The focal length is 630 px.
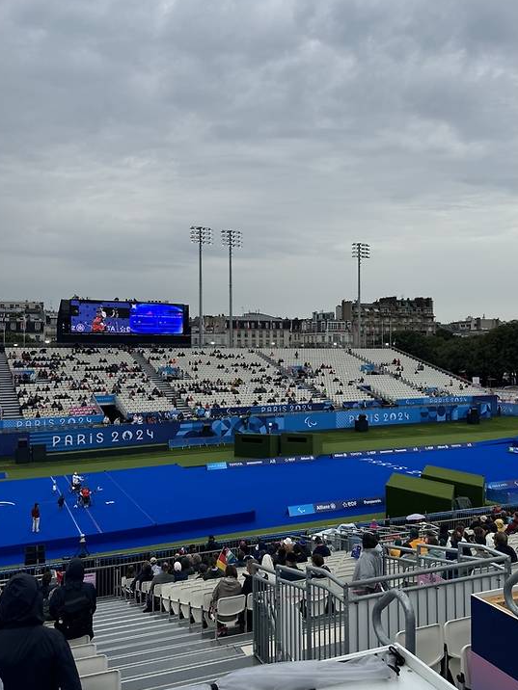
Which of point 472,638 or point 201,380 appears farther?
point 201,380

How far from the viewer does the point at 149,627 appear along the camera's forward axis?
11.4 meters

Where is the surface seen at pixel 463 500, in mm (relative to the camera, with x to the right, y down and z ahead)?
(7768, 5928, 23625)

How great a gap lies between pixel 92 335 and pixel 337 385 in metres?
22.8

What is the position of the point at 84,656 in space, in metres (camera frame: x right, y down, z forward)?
(-1.97, 3.53, 7.12)

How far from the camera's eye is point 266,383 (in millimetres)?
57507

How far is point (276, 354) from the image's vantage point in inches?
2619

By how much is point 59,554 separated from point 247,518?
7.34 metres

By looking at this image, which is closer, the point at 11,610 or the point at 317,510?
the point at 11,610

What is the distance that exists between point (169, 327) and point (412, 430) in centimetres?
2246

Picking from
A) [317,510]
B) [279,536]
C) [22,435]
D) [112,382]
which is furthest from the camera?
[112,382]

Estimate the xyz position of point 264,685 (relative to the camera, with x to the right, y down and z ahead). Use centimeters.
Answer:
(3, 183, 336)

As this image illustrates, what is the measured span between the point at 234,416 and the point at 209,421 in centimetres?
187

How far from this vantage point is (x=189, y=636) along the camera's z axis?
1018 cm

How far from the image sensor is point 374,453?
131ft

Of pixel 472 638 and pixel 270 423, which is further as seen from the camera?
pixel 270 423

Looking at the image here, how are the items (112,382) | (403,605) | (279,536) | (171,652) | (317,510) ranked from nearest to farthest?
1. (403,605)
2. (171,652)
3. (279,536)
4. (317,510)
5. (112,382)

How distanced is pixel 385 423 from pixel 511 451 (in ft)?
44.5

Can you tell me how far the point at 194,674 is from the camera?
744 centimetres

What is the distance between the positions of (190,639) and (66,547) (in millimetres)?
14155

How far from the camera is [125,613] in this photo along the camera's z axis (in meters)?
13.6

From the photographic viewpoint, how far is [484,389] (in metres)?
64.5

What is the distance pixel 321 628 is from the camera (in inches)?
278
